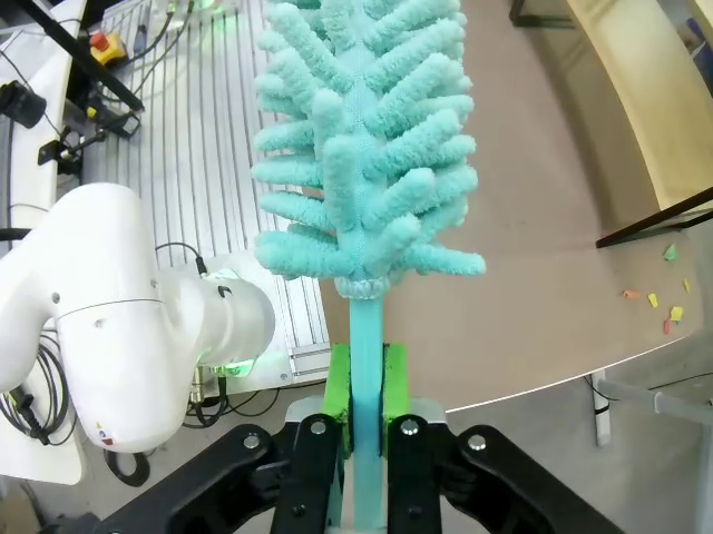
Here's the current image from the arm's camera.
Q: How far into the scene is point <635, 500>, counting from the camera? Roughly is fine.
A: 124 centimeters.
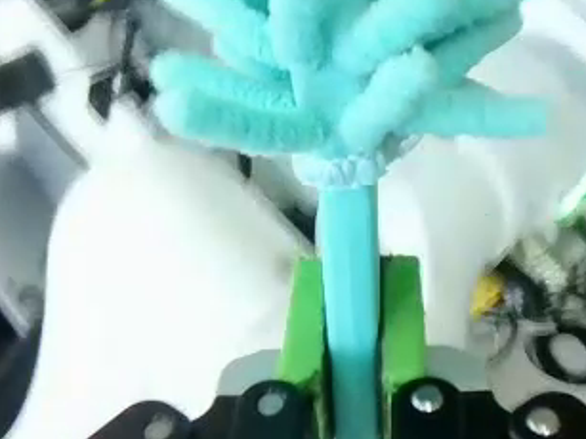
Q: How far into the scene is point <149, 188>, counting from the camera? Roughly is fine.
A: 34 centimeters.
